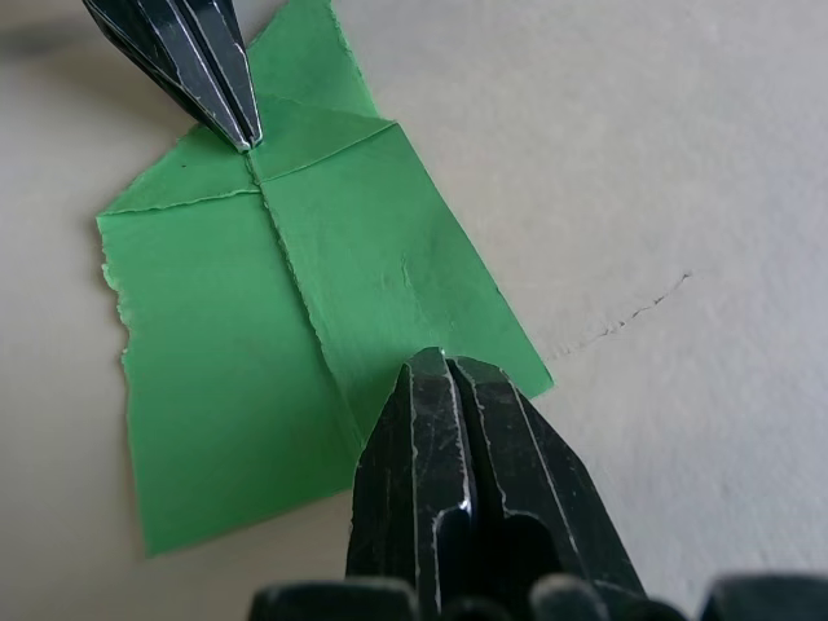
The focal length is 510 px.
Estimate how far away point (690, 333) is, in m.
0.12
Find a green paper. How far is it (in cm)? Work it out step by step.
Position in the image: (280, 274)
Edge pixels: (125, 368), (433, 186)
Span in pixels = sqrt((433 - 125)^2 + (368 - 186)^2) = 358 px
Physical span: about 8.0 cm
Distance from the camera = focal length * physical span / span in pixels = 510 * 8.0 / 358 = 11.4 cm
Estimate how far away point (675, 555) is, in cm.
9.4
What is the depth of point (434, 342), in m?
0.11
